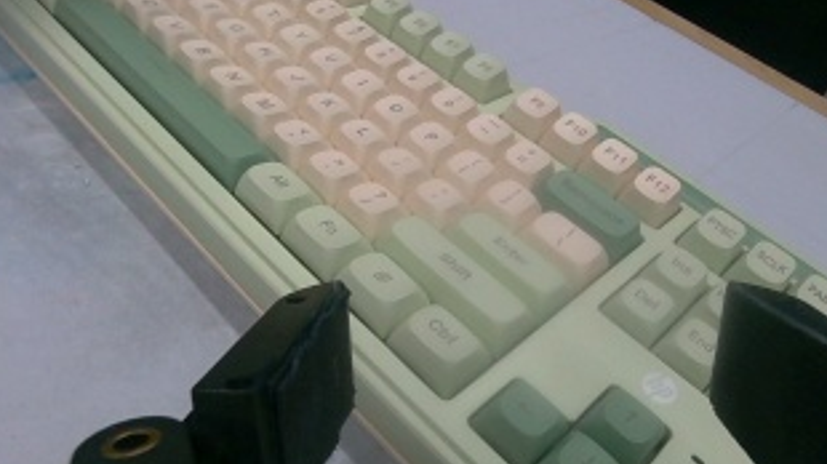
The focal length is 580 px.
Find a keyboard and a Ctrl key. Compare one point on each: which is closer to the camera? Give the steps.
Keyboard: at (348, 153), depth ≈ 19.3 cm
Ctrl key: at (436, 342), depth ≈ 14.7 cm
Compare the depths: 14.7 < 19.3
Closer to the camera: Ctrl key
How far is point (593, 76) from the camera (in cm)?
34.0
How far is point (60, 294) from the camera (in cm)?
16.2
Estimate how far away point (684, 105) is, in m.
0.345
